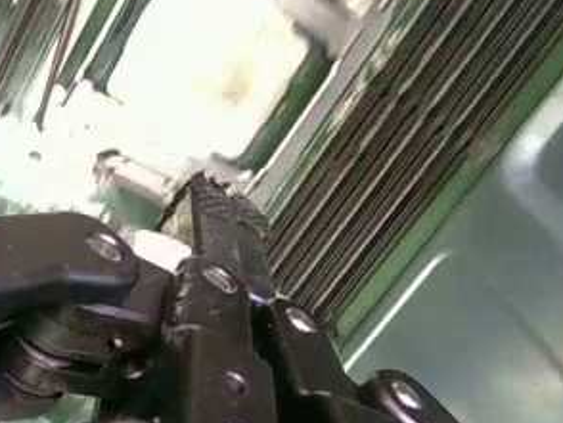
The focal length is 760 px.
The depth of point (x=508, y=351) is 20.2cm.
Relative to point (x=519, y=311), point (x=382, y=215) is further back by 3.5cm.
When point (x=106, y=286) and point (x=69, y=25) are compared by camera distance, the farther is point (x=69, y=25).
